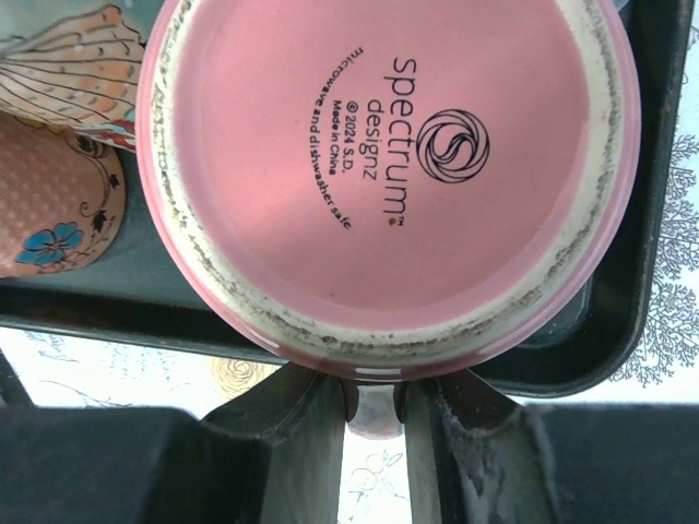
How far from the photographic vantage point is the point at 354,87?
0.074m

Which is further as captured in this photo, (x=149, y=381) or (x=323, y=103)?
(x=149, y=381)

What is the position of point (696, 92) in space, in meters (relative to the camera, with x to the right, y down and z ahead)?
(0.143, -0.070, 0.186)

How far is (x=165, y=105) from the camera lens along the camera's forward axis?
0.075m

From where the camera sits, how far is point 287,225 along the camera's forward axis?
0.077 metres

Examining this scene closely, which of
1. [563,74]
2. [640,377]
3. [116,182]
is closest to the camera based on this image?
[563,74]

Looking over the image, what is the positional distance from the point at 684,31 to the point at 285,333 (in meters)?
0.183

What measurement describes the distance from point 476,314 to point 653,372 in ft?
0.570

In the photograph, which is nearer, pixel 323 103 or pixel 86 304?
pixel 323 103

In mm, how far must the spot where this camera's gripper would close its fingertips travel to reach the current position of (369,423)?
33

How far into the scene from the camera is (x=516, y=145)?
72mm

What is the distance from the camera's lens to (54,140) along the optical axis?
20.0cm

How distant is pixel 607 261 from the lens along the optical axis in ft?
0.632

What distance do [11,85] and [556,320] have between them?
8.25 inches

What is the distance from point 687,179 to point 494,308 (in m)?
0.171

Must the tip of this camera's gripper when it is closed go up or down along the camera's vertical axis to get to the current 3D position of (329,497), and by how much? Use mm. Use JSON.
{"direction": "down", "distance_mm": 26}

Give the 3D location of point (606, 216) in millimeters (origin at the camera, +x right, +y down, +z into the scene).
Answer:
(41, -7, 72)

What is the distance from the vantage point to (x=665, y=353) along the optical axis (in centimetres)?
19.7

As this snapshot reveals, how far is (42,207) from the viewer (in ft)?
0.629

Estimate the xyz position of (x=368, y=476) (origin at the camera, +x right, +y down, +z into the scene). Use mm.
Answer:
(10, 105, 228)

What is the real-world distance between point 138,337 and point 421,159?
184 millimetres

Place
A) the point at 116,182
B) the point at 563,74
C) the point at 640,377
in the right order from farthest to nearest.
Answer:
the point at 116,182 → the point at 640,377 → the point at 563,74

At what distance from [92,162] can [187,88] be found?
16.7 cm

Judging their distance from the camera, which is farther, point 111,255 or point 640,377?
point 111,255

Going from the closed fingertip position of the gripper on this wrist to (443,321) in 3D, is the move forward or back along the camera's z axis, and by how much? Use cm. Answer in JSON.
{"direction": "back", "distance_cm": 7.4}

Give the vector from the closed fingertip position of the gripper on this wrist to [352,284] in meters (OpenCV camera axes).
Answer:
(-0.008, -0.016, -0.072)

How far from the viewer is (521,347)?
0.678ft
